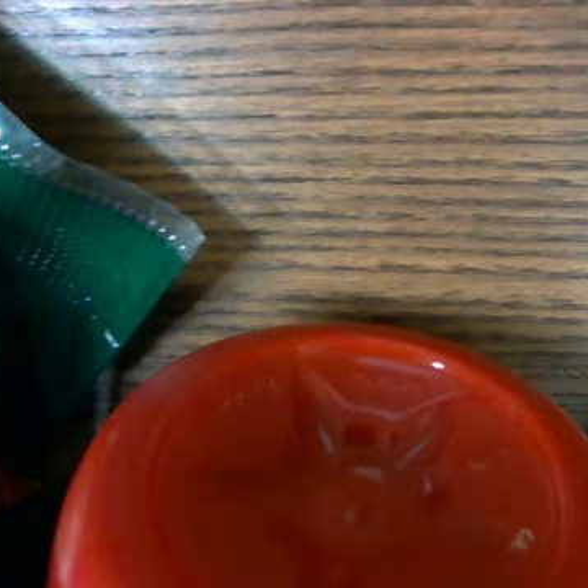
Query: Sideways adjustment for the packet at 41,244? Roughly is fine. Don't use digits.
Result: left: five centimetres
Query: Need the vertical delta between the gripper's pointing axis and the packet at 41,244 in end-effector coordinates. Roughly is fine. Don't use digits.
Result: up: five centimetres
